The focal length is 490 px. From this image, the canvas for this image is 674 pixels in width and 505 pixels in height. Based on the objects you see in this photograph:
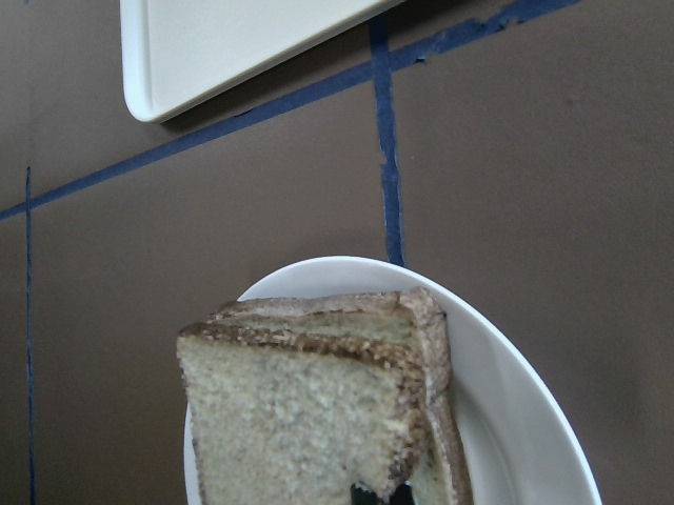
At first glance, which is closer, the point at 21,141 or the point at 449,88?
the point at 449,88

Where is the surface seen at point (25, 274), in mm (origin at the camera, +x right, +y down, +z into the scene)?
(-299, 22, 465)

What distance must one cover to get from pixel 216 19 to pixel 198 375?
0.232m

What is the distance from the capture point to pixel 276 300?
219mm

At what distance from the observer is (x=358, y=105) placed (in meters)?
0.240

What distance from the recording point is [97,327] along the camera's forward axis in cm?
38.2

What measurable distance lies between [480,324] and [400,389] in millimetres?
43

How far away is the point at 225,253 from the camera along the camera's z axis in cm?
29.4

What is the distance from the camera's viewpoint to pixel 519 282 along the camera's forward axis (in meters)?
0.191

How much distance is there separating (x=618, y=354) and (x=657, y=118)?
0.082 metres

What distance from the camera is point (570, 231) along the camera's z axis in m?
0.181

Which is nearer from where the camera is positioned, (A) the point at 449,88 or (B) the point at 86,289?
(A) the point at 449,88

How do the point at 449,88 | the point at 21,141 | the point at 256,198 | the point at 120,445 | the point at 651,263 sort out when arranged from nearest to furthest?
the point at 651,263 → the point at 449,88 → the point at 256,198 → the point at 120,445 → the point at 21,141

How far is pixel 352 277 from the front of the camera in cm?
19.9

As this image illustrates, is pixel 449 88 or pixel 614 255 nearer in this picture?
pixel 614 255

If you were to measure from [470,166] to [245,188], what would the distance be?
13.7 cm

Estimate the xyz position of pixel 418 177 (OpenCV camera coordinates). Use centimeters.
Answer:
(3.6, -3.3, 21.9)

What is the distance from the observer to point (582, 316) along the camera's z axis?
0.177 m

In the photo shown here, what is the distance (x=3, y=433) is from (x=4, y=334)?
0.325ft

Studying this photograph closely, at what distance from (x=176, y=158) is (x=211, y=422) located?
0.673 feet

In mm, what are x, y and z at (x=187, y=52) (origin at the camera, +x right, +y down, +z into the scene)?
(-100, -132, 323)

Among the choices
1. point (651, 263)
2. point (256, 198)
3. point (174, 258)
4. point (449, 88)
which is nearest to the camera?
point (651, 263)

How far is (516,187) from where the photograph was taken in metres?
0.193
